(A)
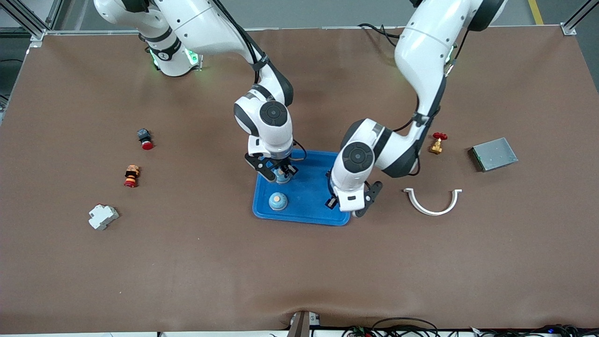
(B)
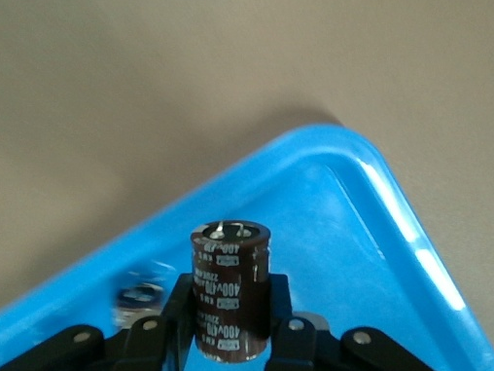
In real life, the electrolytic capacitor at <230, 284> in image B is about 52 millimeters long.
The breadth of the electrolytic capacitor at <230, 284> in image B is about 28 millimeters.
